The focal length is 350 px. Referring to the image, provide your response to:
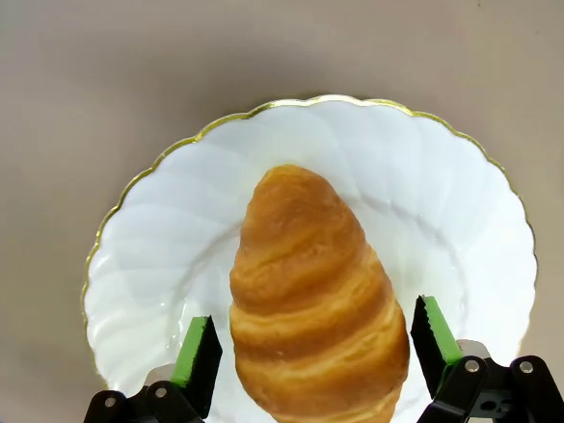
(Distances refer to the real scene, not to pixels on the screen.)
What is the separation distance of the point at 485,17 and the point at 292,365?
0.535 ft

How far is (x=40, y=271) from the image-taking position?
0.467 ft

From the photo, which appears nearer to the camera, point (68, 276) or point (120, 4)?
point (120, 4)

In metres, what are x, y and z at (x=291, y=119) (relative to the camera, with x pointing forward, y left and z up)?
(0.116, -0.003, 0.031)

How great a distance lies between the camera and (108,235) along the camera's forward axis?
123 mm

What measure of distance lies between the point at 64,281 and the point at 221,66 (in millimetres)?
123

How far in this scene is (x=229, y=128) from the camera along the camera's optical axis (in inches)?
4.57

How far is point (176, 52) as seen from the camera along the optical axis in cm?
12.0

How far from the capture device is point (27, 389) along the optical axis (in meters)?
0.17

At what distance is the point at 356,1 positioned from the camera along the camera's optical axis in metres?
0.12

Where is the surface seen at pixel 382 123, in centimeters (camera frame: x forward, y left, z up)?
(11.9, -3.6, 3.1)

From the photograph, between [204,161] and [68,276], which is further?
[68,276]

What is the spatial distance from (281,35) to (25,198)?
0.436 feet

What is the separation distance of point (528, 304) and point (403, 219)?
3.69 inches

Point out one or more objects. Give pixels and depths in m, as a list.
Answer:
- bread (315, 301): 0.106 m

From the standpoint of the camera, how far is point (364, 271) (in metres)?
0.11

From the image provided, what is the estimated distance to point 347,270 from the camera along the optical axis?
10.8 cm
